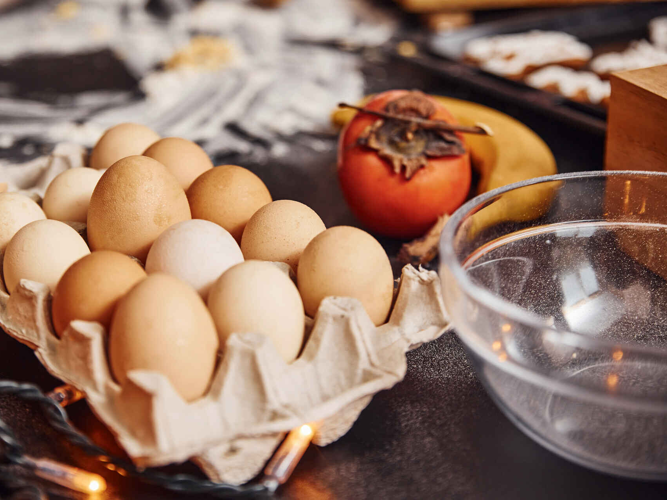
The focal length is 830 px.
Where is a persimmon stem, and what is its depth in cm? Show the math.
Pixel: (424, 122)
Opposite edges: (338, 106), (490, 133)
Span in the image = √((490 - 338)² + (133 - 106)²) = 154 px
True span ≈ 8.0 cm
Distance from the camera = focal length · true span / span in the image = 830 · 8.0 / 154 = 43.1 cm
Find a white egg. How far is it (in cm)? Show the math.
Pixel: (258, 306)
Opposite edges: (218, 279), (303, 335)
Span in the image = √((303 - 218)² + (335 - 279)²) = 102 px
True span ≈ 3.9 cm
Distance from the camera = focal length · true span / span in the image = 830 · 3.9 / 102 = 31.7 cm
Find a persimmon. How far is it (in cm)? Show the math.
Pixel: (403, 165)
Opposite edges: (394, 90), (410, 237)
Span in the image = √((410 - 394)² + (237 - 90)²) = 148 px
True span ≈ 7.8 cm
Distance from the camera = focal length · true span / span in the image = 830 · 7.8 / 148 = 43.7 cm
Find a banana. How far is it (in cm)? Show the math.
Pixel: (506, 165)
Opposite edges: (475, 103), (529, 219)
Span in the image = √((529 - 475)² + (219 - 103)²) = 128 px
True span ≈ 7.5 cm
Distance from the camera = focal length · true span / span in the image = 830 · 7.5 / 128 = 48.6 cm
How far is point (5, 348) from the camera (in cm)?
37.5
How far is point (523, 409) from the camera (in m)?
0.310
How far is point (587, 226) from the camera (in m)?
0.365
